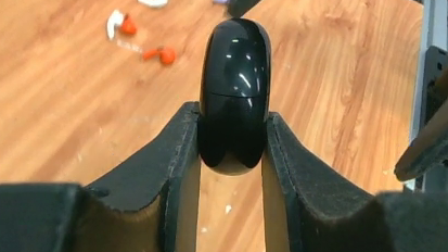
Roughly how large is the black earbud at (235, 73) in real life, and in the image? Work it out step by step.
Actual size ≈ 4.6 cm
Endpoints: (228, 174), (240, 18)
Size in the image = √((240 - 228)² + (174 - 18)²) = 156 px
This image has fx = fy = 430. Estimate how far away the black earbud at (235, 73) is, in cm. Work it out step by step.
Distance from the camera = focal length × actual size / size in the image = 430 × 4.6 / 156 = 12.7 cm
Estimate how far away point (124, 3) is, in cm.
46.3
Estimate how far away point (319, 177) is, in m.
0.085
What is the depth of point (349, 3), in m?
0.605
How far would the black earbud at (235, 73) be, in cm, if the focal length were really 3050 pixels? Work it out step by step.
Distance from the camera = focal length × actual size / size in the image = 3050 × 4.6 / 156 = 89.9 cm
